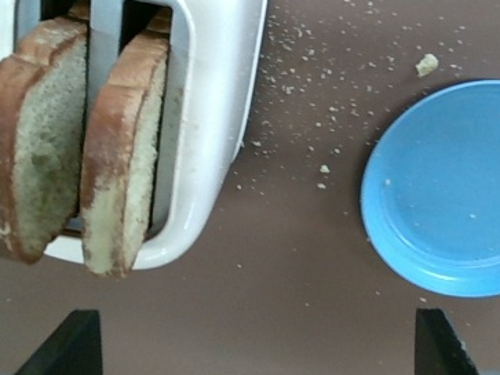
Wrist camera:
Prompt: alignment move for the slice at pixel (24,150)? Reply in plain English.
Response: 10.5 cm left and 4.3 cm up in the gripper's own frame.

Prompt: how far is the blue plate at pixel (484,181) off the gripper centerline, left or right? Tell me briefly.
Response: 17.3 cm right, roughly.

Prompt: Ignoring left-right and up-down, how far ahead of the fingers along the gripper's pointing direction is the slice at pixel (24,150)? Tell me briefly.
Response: Estimated 6.6 cm.

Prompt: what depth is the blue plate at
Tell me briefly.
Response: That's 45.7 cm.

